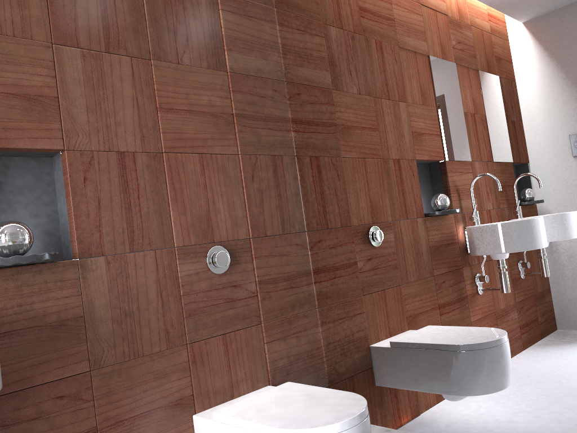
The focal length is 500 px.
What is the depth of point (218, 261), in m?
1.720
